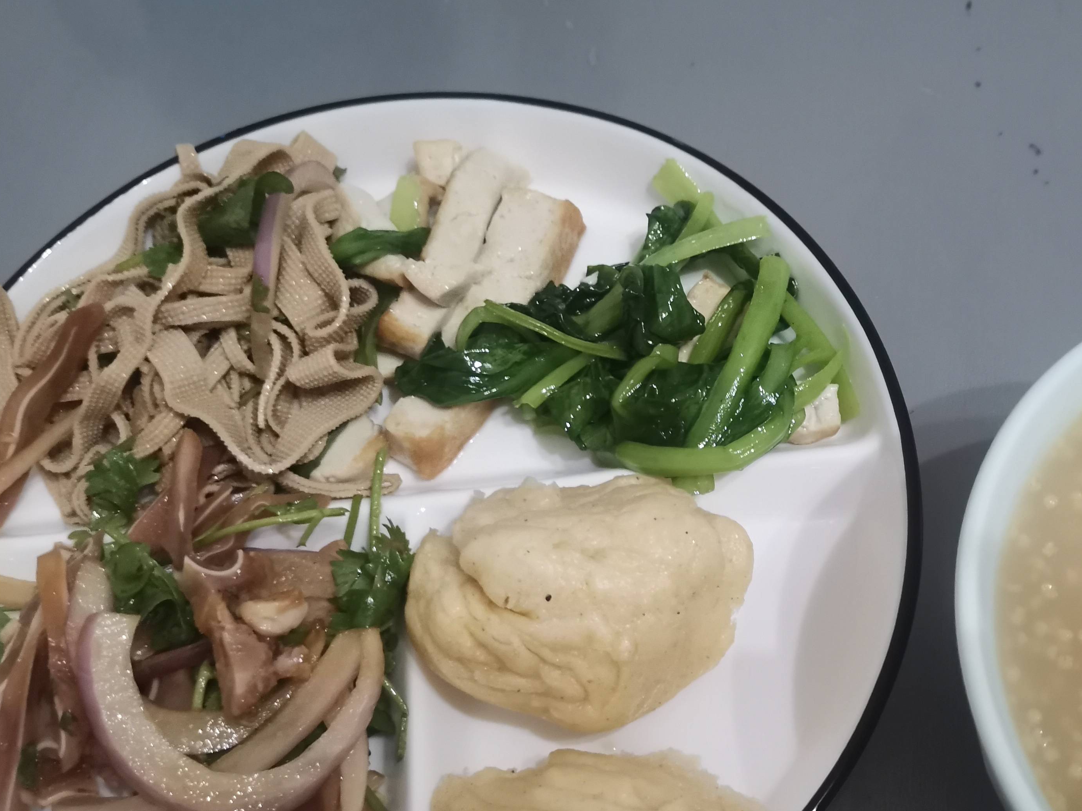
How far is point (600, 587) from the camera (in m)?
0.25
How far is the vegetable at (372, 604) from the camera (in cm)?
26.8
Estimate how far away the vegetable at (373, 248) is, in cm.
30.9
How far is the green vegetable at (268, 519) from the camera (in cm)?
27.3
